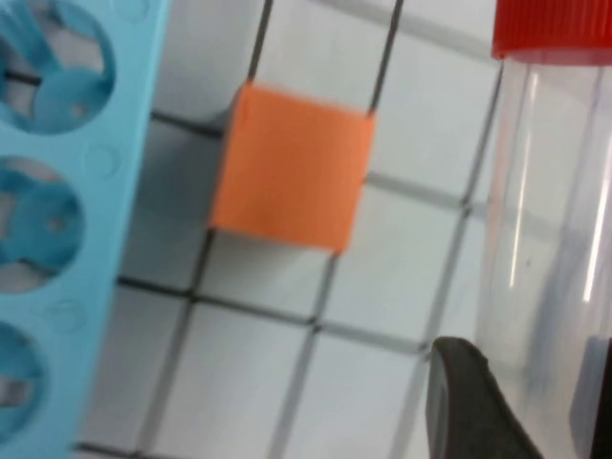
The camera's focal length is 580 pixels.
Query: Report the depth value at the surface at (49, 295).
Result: 4.7 in
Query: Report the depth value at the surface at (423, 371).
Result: 7.5 in
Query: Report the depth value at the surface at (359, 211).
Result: 7.3 in
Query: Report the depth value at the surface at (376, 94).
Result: 7.3 in
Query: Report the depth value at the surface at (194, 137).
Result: 6.9 in
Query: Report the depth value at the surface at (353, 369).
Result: 7.3 in
